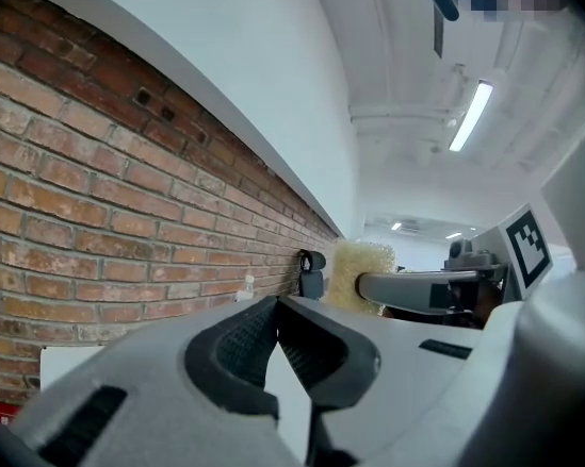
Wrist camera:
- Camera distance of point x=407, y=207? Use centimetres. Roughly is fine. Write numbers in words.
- two hundred sixty-eight centimetres
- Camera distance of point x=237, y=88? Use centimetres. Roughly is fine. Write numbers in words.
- twenty-nine centimetres
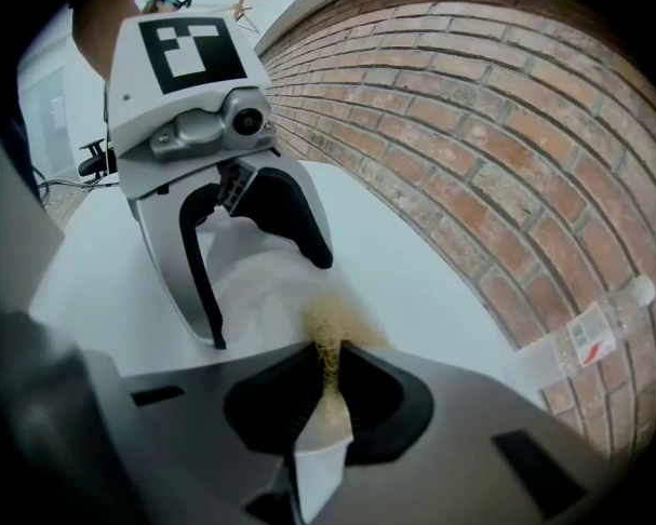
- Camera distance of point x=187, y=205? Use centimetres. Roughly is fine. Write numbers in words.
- seven centimetres
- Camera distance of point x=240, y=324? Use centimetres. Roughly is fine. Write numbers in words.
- eleven centimetres
